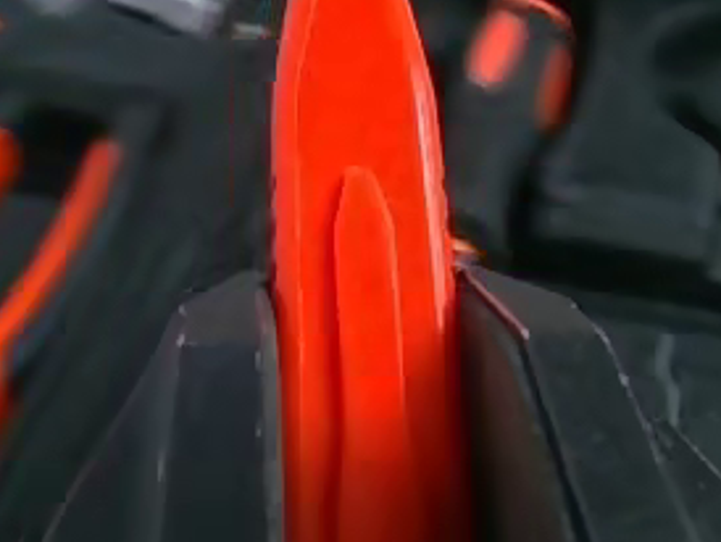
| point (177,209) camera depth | 20.1 centimeters |
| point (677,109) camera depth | 23.2 centimeters |
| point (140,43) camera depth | 24.6 centimeters |
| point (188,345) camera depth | 7.8 centimeters |
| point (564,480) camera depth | 6.5 centimeters |
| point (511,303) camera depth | 8.5 centimeters |
